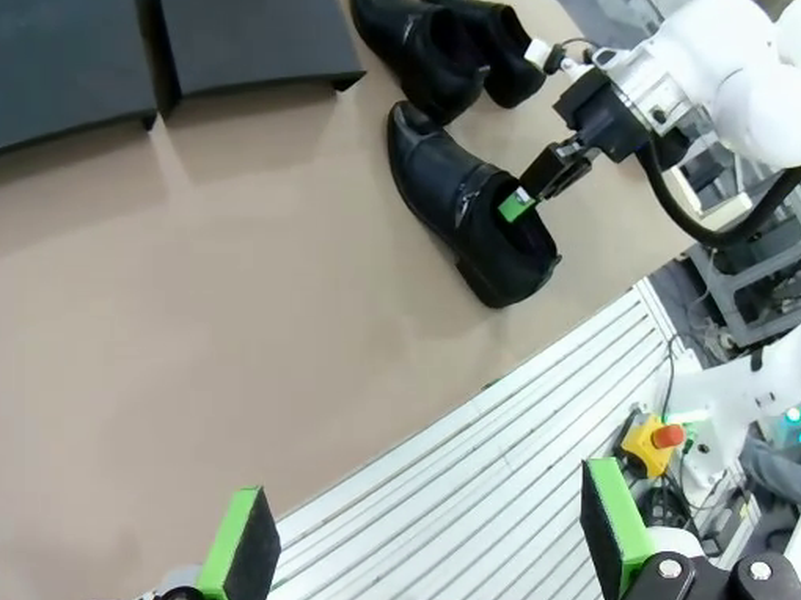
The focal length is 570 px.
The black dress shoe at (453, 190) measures 10.1 centimetres across.
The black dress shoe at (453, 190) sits 59.6 centimetres from the camera.
